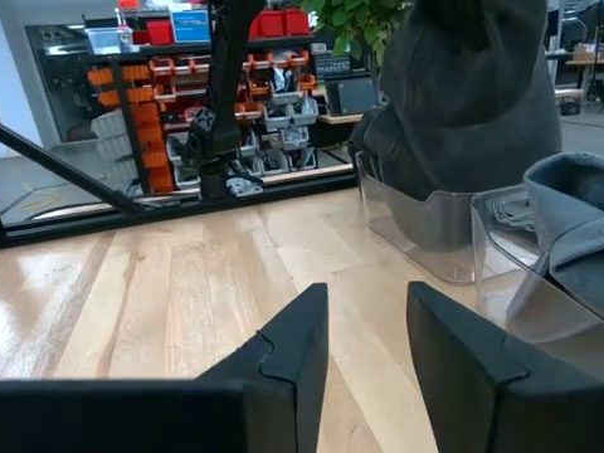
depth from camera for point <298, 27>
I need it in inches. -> Roughly 93.4 inches.
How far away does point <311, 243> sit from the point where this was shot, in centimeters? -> 57.3 centimeters.
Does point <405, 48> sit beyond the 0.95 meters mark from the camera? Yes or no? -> no
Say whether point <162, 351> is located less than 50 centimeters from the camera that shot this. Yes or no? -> yes
